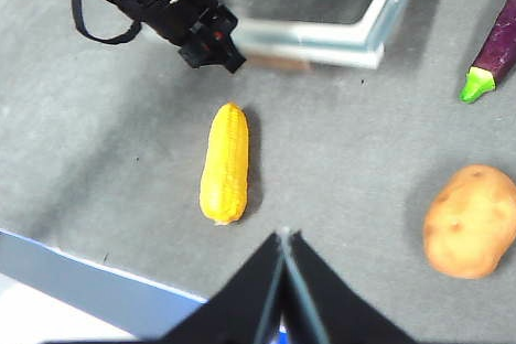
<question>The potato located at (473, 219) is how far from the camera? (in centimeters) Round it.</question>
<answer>36 centimeters.</answer>
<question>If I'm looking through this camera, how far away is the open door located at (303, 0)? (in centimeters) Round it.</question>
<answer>61 centimeters.</answer>
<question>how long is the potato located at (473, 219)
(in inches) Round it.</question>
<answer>4 inches.</answer>
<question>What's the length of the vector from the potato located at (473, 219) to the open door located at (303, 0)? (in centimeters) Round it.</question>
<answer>36 centimeters.</answer>
